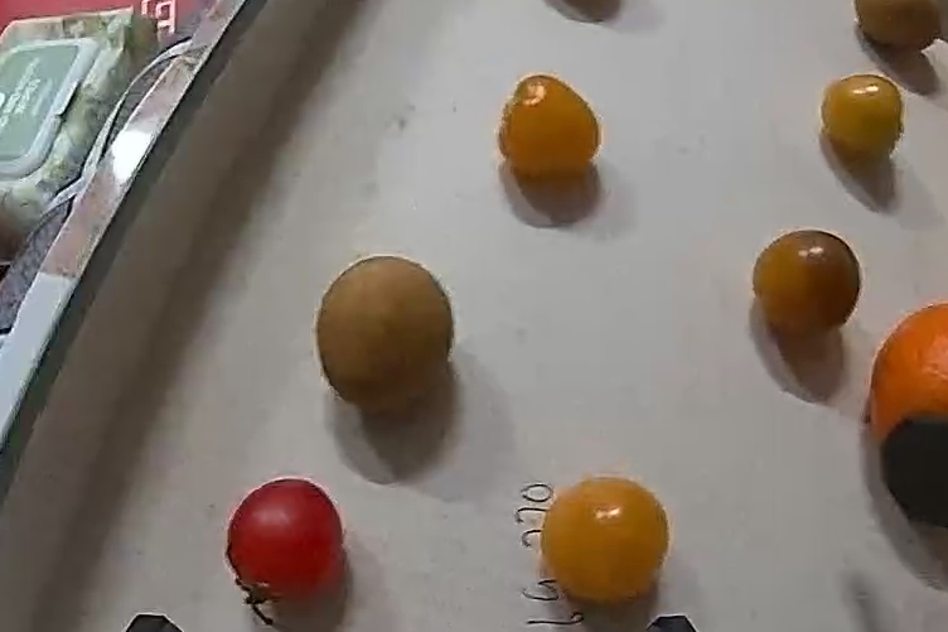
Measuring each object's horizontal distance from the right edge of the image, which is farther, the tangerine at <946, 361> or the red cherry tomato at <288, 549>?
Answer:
The red cherry tomato.
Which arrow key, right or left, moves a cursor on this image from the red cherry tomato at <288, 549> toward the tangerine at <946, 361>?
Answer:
Right.
